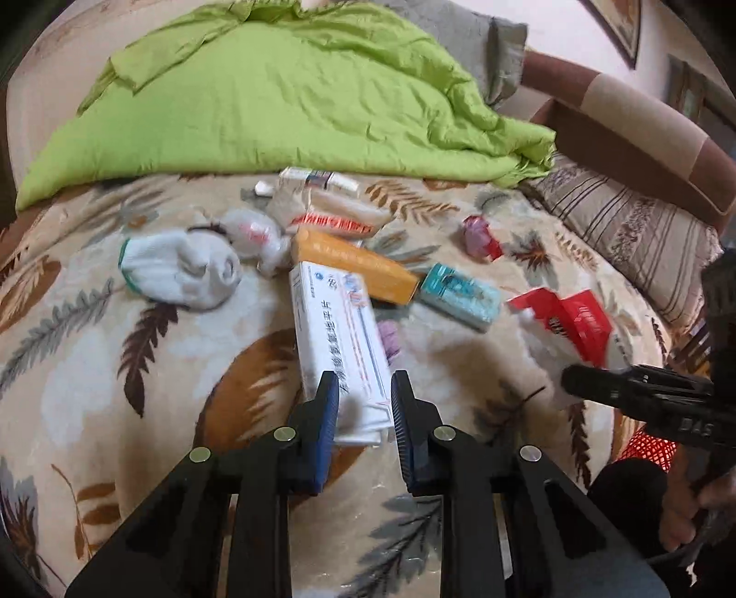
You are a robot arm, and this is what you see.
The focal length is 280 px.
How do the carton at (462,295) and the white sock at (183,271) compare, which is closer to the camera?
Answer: The white sock
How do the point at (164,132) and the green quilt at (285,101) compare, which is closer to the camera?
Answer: The point at (164,132)
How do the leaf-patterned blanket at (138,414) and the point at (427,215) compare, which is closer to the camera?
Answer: The leaf-patterned blanket at (138,414)
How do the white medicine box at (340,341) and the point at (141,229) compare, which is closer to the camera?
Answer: The white medicine box at (340,341)
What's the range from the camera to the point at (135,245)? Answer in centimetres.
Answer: 15.4 centimetres
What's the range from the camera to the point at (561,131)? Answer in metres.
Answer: 0.669 metres
